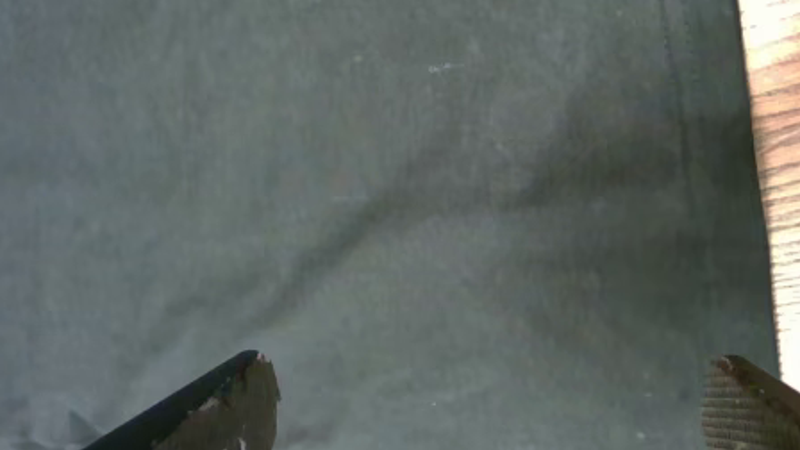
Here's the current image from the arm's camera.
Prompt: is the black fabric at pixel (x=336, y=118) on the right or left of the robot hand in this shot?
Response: Left

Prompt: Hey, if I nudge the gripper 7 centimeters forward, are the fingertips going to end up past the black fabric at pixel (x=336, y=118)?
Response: No

